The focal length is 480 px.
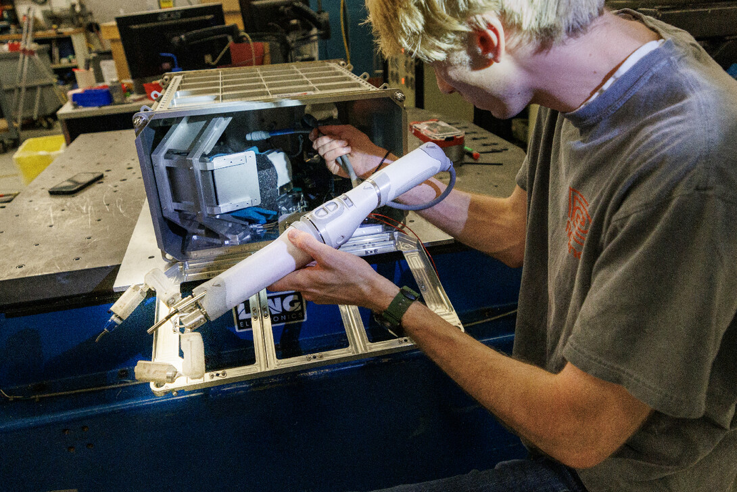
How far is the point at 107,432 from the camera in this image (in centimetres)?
98

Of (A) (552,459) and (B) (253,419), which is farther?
(B) (253,419)

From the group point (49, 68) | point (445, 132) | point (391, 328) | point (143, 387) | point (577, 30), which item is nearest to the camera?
point (577, 30)

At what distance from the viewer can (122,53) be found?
287 cm

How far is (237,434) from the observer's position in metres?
1.05

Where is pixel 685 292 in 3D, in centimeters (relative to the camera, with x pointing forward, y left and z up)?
(52, -35, -5)

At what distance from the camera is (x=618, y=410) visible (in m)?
0.59

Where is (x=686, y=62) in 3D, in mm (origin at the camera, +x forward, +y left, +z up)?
(590, -390, 225)

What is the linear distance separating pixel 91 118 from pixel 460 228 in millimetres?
2016

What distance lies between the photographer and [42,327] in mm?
941

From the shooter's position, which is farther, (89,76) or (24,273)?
(89,76)

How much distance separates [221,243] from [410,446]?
0.68m

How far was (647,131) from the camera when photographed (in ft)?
1.89

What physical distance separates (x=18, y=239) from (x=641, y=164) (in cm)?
123

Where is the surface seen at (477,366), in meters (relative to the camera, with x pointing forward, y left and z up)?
(0.74, -0.17, -0.18)

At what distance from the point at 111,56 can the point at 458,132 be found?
2.44 meters

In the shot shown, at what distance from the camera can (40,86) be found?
15.6 ft

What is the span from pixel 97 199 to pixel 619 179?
4.15 ft

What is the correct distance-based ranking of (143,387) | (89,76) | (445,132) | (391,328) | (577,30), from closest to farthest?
(577,30) → (391,328) → (143,387) → (445,132) → (89,76)

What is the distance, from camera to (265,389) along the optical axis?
101cm

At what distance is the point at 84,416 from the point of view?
37.3 inches

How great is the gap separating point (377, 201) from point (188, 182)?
13.8 inches

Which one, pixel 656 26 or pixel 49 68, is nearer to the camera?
pixel 656 26
